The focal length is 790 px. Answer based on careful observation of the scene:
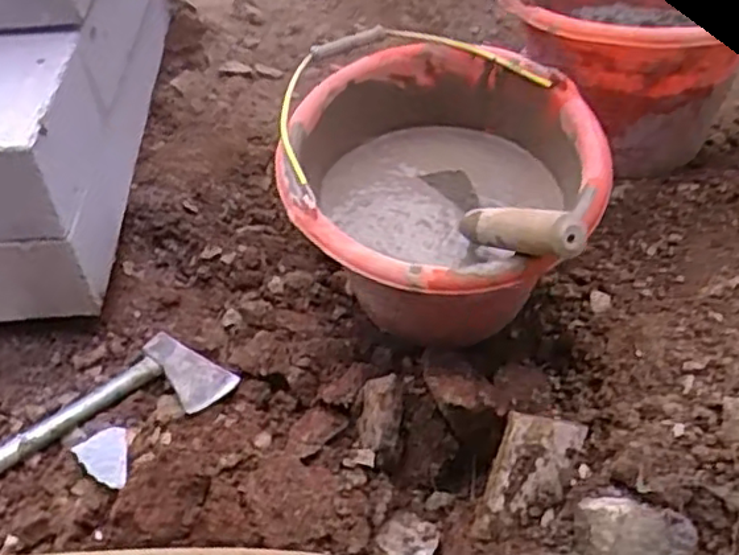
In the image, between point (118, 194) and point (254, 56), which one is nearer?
point (118, 194)

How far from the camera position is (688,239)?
0.765 m

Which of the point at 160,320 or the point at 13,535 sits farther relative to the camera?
the point at 160,320

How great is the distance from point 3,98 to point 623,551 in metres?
0.616

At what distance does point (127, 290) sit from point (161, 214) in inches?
3.54

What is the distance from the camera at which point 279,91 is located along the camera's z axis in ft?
3.180

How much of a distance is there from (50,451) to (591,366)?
0.480 meters

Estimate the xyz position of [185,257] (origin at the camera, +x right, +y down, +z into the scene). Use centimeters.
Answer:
(-19.3, -2.1, 82.9)

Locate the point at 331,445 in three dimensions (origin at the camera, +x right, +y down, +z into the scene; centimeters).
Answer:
(-3.3, 14.9, 69.8)

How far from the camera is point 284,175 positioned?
0.653m

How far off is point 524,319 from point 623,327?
3.66 inches

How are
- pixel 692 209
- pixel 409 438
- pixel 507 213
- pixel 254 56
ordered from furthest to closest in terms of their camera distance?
pixel 254 56 → pixel 692 209 → pixel 409 438 → pixel 507 213

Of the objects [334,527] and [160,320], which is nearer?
[334,527]

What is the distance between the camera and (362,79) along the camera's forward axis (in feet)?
2.559

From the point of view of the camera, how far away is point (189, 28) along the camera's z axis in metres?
1.097

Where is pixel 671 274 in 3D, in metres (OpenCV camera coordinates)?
(0.290, -0.003, 0.760)

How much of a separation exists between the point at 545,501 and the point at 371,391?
171 mm

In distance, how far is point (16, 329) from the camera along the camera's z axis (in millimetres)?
749

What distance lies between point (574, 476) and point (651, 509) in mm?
74

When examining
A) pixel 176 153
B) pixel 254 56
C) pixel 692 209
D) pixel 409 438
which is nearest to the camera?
pixel 409 438

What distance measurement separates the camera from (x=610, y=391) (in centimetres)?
68.5

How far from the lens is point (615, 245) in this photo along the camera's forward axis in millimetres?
792

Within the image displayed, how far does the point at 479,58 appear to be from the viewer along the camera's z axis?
759 mm
